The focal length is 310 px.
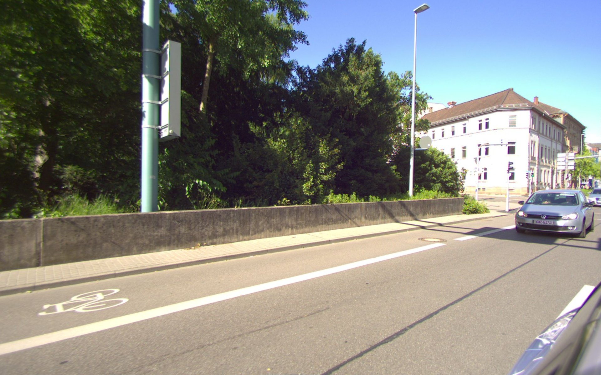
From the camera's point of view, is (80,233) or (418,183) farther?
(418,183)

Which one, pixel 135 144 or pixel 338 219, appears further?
pixel 135 144

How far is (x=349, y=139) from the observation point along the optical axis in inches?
472

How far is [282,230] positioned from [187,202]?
2711 mm

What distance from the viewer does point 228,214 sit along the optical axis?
7365mm

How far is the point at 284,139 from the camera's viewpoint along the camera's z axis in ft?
33.4

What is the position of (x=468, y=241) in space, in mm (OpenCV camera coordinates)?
(4652, 1509, 8423)

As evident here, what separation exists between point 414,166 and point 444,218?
2.53 meters

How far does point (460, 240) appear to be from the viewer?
8658 millimetres

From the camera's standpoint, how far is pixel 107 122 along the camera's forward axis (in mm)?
10163

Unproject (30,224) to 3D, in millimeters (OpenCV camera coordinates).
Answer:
(-4371, 648, 5115)

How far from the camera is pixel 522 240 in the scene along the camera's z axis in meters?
8.64

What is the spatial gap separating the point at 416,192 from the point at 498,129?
39.6 metres

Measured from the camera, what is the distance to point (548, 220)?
9.63 m

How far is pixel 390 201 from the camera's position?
11.7 meters

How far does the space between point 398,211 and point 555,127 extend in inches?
2319

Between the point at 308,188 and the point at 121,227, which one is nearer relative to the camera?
the point at 121,227

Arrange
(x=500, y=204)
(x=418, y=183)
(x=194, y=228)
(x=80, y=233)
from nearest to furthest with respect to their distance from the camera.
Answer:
(x=80, y=233) → (x=194, y=228) → (x=418, y=183) → (x=500, y=204)

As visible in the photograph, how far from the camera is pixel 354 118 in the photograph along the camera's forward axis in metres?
12.2

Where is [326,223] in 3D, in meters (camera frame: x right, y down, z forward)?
(0.93, 1.17, 9.54)

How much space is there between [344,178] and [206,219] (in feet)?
23.0

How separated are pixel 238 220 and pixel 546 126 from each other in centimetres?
5973

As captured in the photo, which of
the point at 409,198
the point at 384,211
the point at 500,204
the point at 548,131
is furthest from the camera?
the point at 548,131
